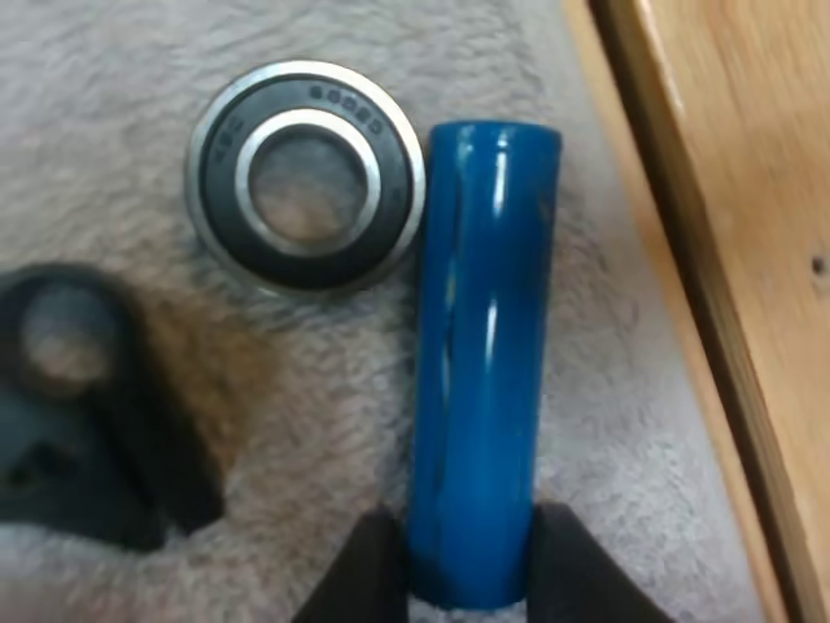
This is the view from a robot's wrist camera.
Does the dark seal stretch wider than 7 cm? no
Give me the depth of the dark seal. Measure in centimetres. Reply in plain English. The dark seal appears at a camera distance of 10.0 cm.
